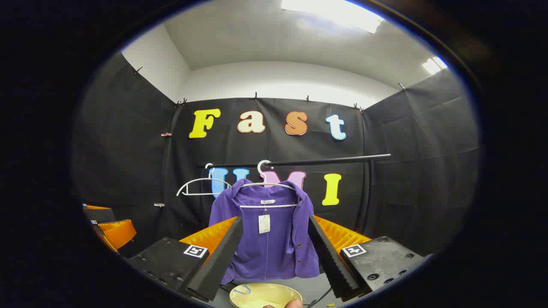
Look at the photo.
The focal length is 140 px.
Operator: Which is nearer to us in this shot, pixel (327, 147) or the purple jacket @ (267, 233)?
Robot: purple jacket @ (267, 233)
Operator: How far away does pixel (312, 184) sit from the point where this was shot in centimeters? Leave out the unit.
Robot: 102.3
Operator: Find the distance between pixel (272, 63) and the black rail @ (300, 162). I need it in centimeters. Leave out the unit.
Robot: 208.1
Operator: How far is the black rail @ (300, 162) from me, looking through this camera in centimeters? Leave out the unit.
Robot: 42.8
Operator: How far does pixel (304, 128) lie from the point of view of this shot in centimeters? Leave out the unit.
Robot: 111.6
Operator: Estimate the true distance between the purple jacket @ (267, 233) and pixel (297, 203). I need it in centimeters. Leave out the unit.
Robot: 19.3
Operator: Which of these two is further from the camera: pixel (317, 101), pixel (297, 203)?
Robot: pixel (317, 101)
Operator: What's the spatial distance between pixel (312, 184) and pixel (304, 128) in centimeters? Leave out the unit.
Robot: 52.9
